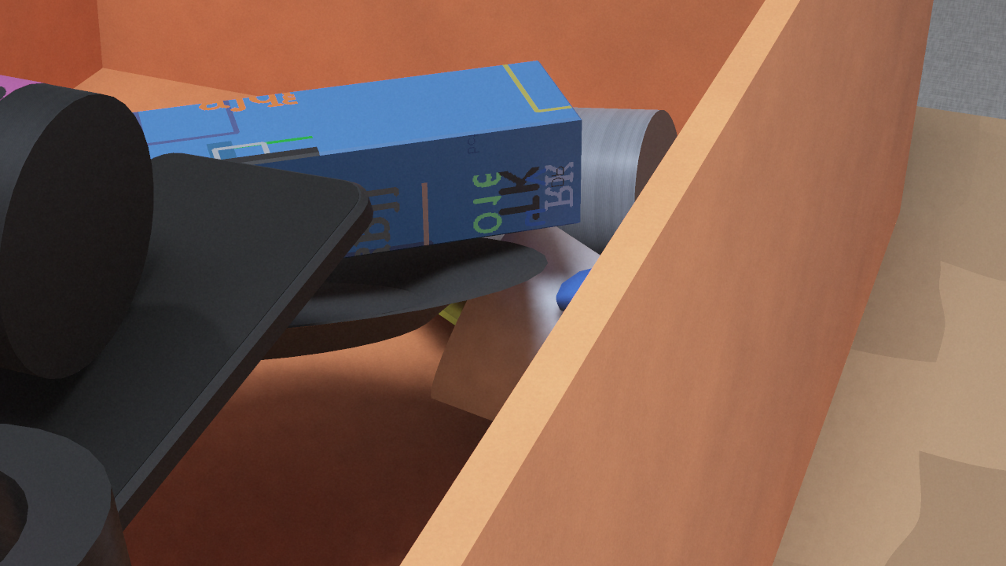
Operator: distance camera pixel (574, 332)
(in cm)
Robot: 27.8 cm
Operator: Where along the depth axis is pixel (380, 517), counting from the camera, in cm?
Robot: 59.0 cm
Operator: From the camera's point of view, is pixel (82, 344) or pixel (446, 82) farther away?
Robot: pixel (446, 82)
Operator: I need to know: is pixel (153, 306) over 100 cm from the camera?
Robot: nope
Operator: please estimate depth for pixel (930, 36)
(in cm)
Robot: 272.2 cm
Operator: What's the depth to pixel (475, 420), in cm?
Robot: 63.9 cm
